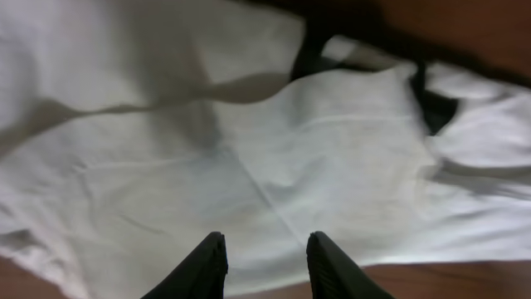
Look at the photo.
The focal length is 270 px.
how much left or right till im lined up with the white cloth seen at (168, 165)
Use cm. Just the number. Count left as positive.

5.1

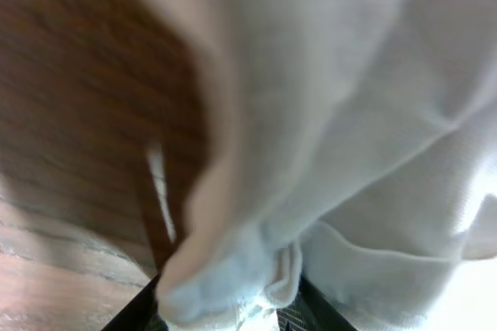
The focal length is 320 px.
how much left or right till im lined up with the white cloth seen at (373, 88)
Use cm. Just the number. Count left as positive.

-3.4

